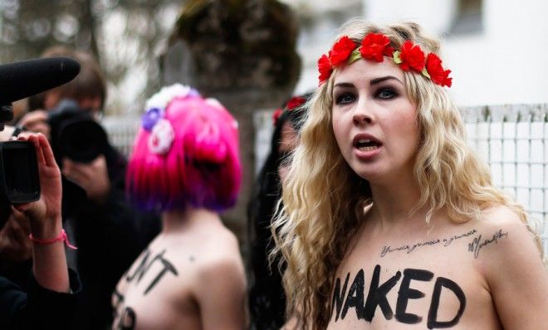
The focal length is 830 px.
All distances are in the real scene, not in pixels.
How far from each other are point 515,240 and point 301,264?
0.84 metres

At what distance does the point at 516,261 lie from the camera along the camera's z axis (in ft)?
7.34

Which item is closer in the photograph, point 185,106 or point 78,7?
point 185,106

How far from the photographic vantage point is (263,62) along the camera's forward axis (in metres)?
4.95

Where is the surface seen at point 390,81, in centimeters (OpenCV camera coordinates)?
(35, -25, 250)

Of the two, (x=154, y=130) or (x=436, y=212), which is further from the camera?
(x=154, y=130)

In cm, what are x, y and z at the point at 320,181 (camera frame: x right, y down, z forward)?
(16, 6, 284)

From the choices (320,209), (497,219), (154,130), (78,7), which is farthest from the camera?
(78,7)

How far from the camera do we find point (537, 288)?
2.22 metres

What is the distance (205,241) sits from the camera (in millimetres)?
3549

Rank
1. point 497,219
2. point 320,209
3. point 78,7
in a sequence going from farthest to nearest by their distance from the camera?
point 78,7 → point 320,209 → point 497,219

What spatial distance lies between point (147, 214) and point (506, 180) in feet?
6.46

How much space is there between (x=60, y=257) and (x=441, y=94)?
1.30 m

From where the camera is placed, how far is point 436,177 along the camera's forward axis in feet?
8.09

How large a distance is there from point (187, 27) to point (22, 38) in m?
9.87

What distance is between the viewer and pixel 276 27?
16.1ft

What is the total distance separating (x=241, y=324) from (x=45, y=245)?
3.52 feet

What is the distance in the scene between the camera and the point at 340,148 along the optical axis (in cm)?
260

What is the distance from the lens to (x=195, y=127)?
3676 mm

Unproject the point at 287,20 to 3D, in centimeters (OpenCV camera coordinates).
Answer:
(8, -87, 494)

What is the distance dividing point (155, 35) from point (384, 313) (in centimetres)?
1270

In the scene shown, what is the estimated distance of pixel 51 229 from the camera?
2.59 metres

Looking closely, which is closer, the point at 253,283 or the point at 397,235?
the point at 397,235
